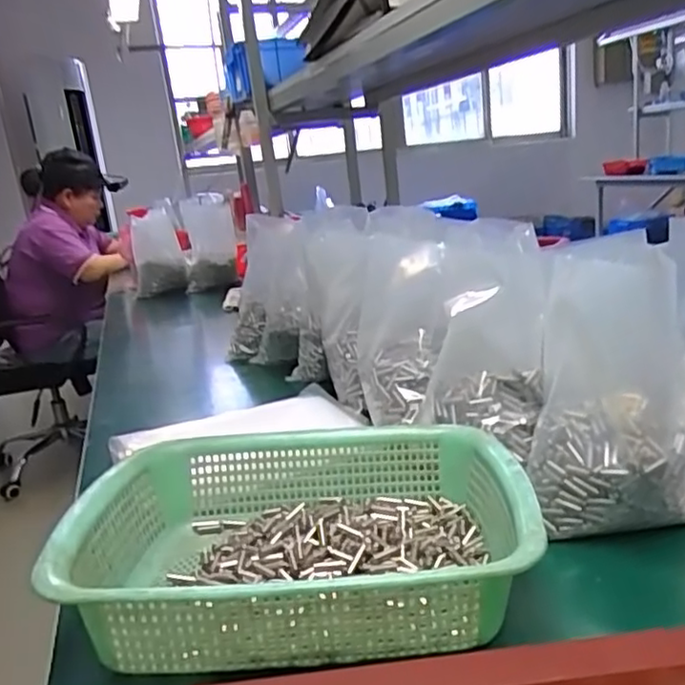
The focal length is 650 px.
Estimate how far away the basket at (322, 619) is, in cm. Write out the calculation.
Edges: (33, 568), (547, 533)
True size ≈ 36.5 cm
Size in the image = √((547 - 33)² + (568 - 533)²) = 515 px
Distance = focal length · true size / size in the image = 650 · 36.5 / 515 = 46.1 cm
